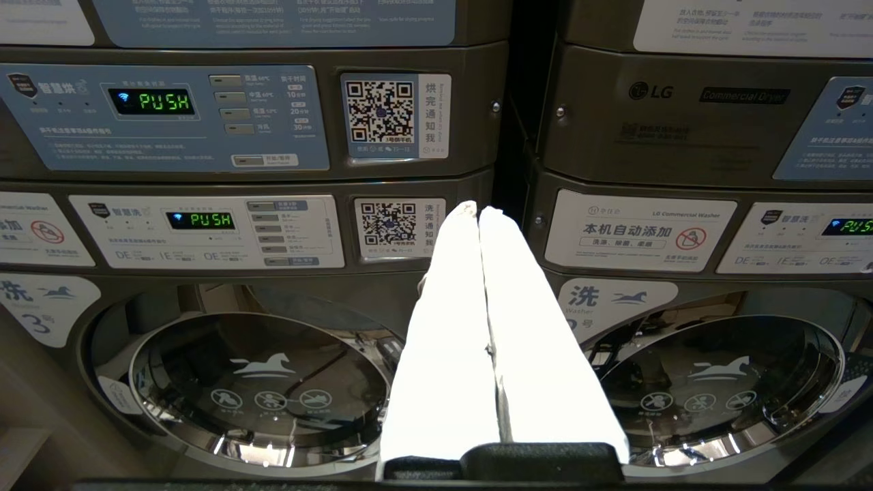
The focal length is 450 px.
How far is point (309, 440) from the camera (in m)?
0.835
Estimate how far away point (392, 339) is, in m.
0.650
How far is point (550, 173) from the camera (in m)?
0.491
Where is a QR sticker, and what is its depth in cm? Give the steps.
Position in the image: (380, 99)
Edge pixels: (347, 111), (414, 111)
Span in the image = 414 - 347 = 67 px
Real span ≈ 6.2 cm
Depth = focal length · real span / span in the image = 450 · 6.2 / 67 = 41.6 cm
